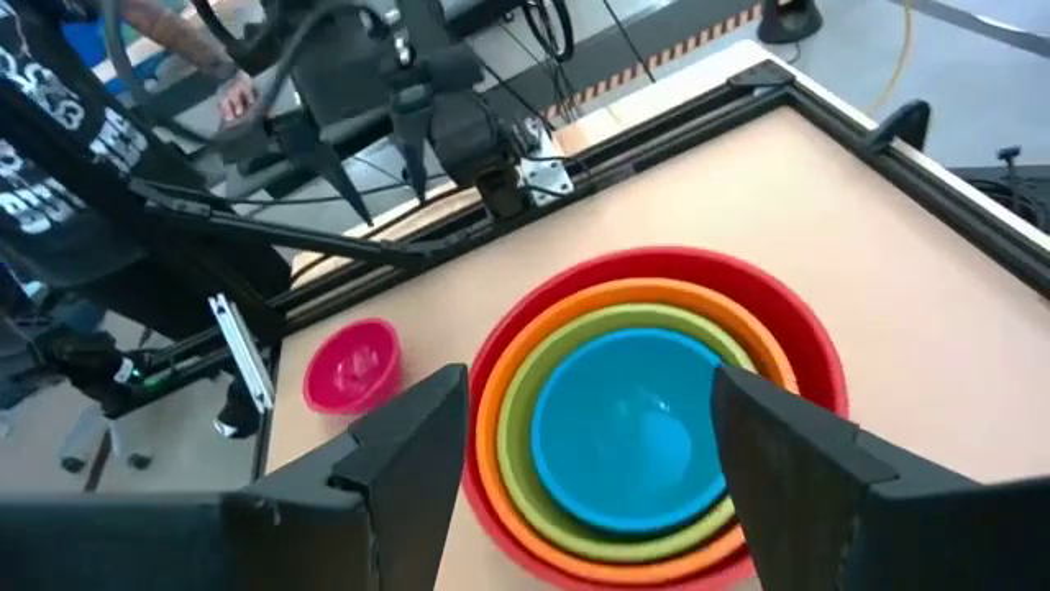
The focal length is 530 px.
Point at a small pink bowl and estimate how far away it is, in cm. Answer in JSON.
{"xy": [351, 383], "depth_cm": 60.5}
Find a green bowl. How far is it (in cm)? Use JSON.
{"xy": [578, 539], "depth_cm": 33.8}
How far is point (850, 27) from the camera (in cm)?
219.4
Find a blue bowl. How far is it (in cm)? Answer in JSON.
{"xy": [625, 452], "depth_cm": 42.6}
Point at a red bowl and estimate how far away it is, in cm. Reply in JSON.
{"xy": [694, 265], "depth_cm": 42.4}
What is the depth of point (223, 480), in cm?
188.0
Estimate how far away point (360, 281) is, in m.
0.751
